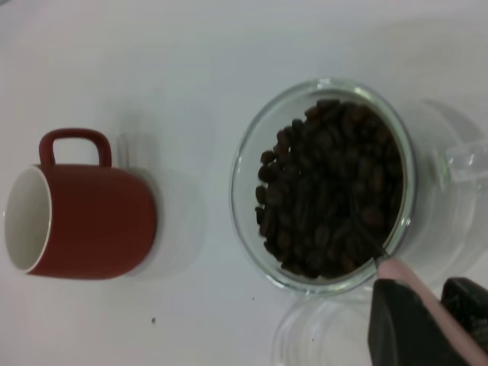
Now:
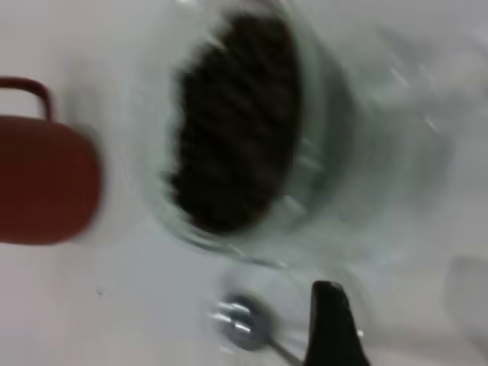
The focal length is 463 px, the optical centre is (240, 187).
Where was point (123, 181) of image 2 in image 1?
[180, 221]
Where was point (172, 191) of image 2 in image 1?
[265, 241]
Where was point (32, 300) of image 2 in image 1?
[83, 331]
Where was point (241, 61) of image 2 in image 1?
[330, 137]
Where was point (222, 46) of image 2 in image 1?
[309, 123]
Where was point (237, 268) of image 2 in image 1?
[299, 303]
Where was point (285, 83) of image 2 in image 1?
[373, 158]
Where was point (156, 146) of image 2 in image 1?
[214, 190]
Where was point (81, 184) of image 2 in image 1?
[141, 224]
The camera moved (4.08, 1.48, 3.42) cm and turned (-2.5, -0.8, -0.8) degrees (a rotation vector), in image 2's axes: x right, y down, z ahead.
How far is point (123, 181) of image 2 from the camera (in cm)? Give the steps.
Match in image 1: (180, 221)
Lens distortion: small
With the camera's turn undone = (180, 221) rotated by (2.5, 0.8, 0.8) degrees = (186, 200)
Disparity in x = 186 − 123 = 63 px
Pixels from centre = 186 − 240 = -54 px
Depth = (focal length × move right − pixels from centre × move ahead) ÷ disparity = (463 × 4.08 − (-54) × 3.42) ÷ 63 = (1889.04 − (-184.68)) ÷ 63 = 2073.72 ÷ 63 = 32.9 cm
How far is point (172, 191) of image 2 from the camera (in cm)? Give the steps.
Match in image 1: (265, 241)
Lens distortion: small
With the camera's turn undone = (265, 241) rotated by (2.5, 0.8, 0.8) degrees = (271, 221)
Disparity in x = 271 − 172 = 99 px
Pixels from centre = 271 − 240 = 31 px
Depth = (focal length × move right − pixels from centre × move ahead) ÷ disparity = (463 × 4.08 − 31 × 3.42) ÷ 99 = (1889.04 − 106.02) ÷ 99 = 1783.02 ÷ 99 = 18.0 cm
